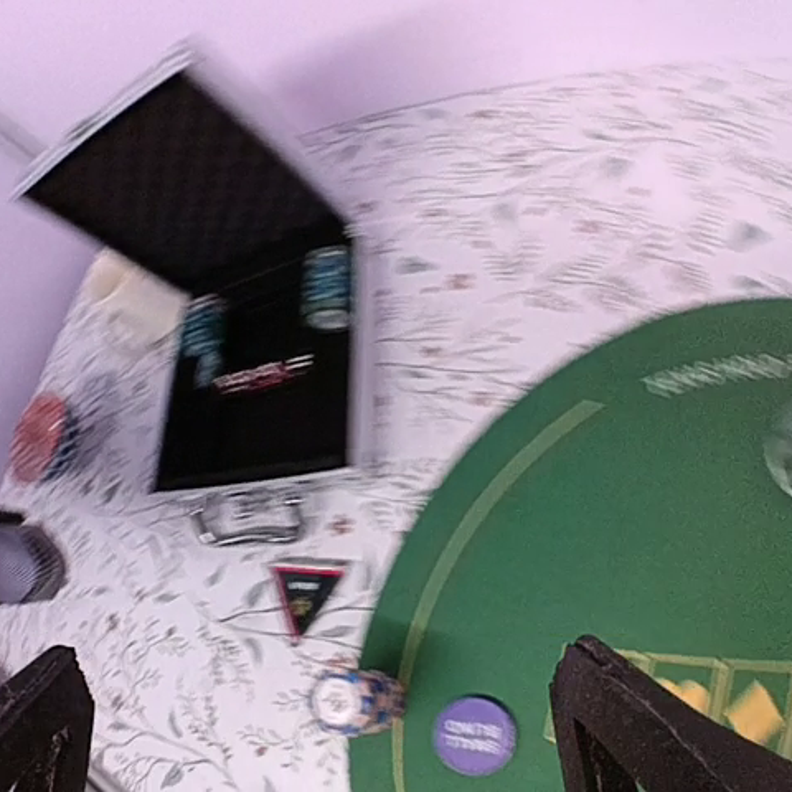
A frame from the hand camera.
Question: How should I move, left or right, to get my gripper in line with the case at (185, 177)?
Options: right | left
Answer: left

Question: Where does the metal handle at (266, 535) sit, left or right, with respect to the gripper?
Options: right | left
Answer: left

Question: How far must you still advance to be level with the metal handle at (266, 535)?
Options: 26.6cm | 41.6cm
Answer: 26.6cm

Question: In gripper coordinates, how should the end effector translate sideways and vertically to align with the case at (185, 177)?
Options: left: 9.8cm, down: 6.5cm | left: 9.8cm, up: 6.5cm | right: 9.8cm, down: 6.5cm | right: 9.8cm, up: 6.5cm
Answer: left: 9.8cm, up: 6.5cm

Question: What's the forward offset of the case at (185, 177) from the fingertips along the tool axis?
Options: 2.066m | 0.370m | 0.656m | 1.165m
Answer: 0.370m

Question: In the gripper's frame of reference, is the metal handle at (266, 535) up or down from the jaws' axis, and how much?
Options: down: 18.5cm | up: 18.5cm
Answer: down: 18.5cm

